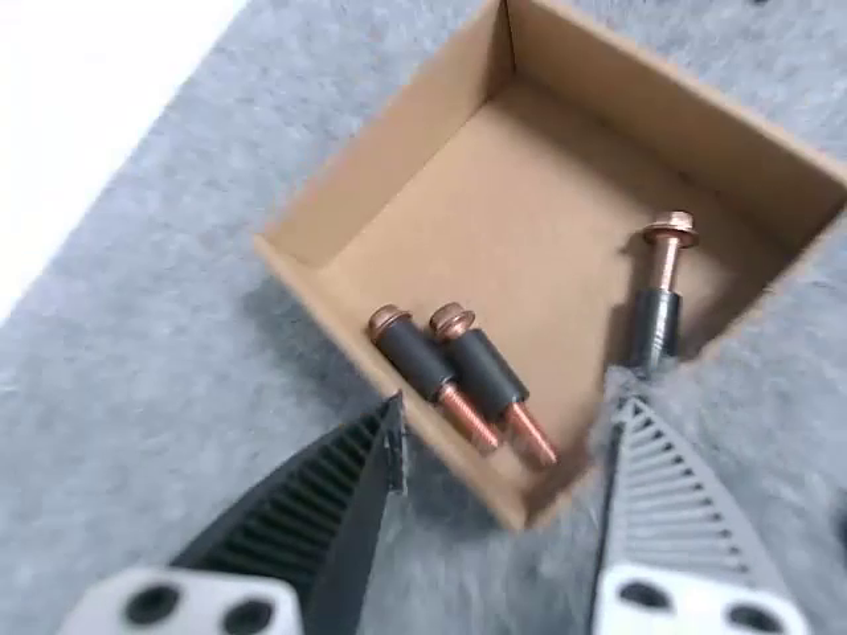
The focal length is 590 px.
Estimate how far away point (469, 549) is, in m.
0.229
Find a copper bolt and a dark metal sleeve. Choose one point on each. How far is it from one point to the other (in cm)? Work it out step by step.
Copper bolt: pixel (671, 234), depth ≈ 22.5 cm
Dark metal sleeve: pixel (490, 380), depth ≈ 22.8 cm
Gap in the image plane ≈ 8.8 cm
Depth gap = 22.8 - 22.5 = 0.3 cm
Total distance = √(gap in the image plane² + depth gap²) = √(8.8² + 0.3²) = 8.8 cm
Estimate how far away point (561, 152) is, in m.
0.264
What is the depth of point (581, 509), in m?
0.222
